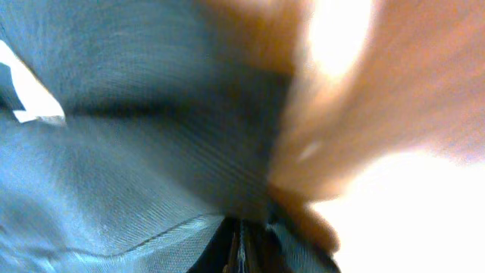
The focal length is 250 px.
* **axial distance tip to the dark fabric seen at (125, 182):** 4.3 centimeters
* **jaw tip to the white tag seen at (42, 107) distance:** 13.1 centimeters
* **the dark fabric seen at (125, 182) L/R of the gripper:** left
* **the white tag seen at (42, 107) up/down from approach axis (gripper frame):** up 2.8 centimeters
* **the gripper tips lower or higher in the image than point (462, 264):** higher
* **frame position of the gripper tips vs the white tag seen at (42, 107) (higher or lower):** lower
